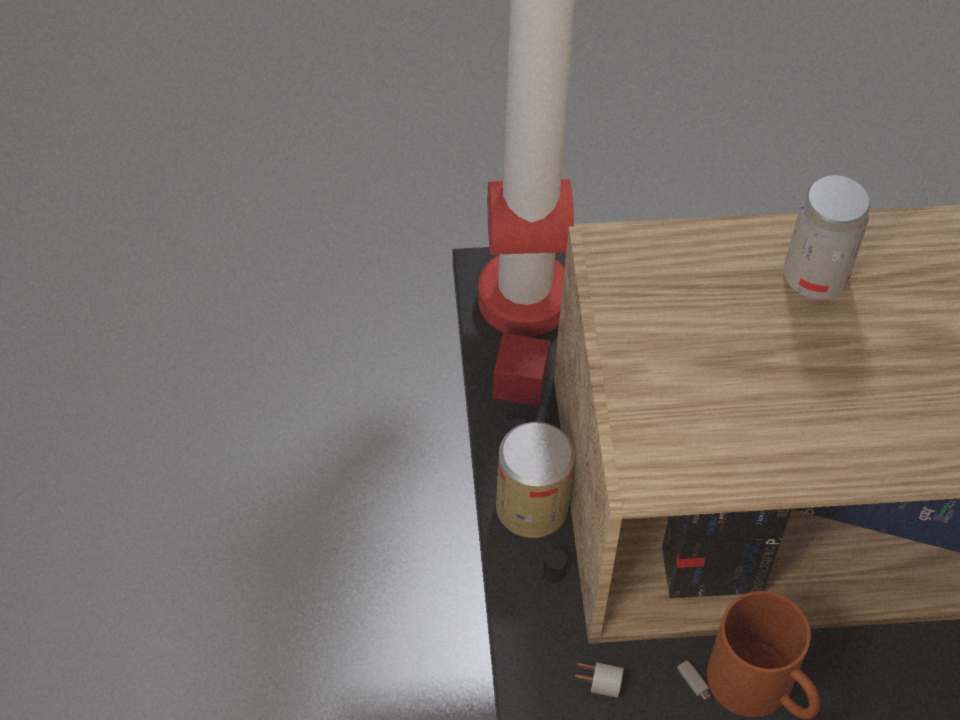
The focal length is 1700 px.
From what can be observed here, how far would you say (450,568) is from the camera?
2387 millimetres

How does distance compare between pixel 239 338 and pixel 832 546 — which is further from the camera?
pixel 239 338

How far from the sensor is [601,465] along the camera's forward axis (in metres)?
1.490

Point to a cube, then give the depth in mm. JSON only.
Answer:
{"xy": [521, 369], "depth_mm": 1780}

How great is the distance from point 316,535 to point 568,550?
770 millimetres

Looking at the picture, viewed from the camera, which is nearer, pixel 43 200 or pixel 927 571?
pixel 927 571

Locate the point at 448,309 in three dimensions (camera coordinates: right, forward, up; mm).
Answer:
(-49, 2649, 79)

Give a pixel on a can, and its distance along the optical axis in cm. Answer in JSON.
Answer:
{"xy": [534, 479], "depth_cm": 163.5}

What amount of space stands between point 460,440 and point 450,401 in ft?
0.233

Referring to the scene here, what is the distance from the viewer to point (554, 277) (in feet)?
6.143

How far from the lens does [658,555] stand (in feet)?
5.585

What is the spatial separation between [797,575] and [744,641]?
0.091 metres

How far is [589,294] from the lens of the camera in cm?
158.4

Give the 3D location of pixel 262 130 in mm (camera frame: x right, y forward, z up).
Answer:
(-366, 2857, 387)

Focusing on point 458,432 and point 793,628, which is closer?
point 793,628

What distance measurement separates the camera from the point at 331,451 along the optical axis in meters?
2.494

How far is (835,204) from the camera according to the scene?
150.5cm

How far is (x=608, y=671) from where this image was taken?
63.31 inches

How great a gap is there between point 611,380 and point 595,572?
0.184 metres
